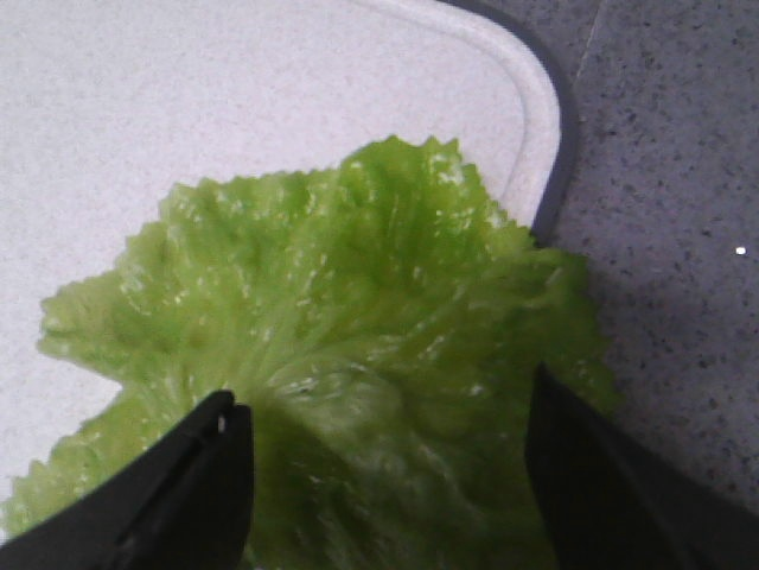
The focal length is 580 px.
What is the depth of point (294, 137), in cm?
16.9
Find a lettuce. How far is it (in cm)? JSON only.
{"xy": [368, 302], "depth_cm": 13.7}
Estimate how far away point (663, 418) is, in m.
0.157
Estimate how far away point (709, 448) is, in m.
0.156
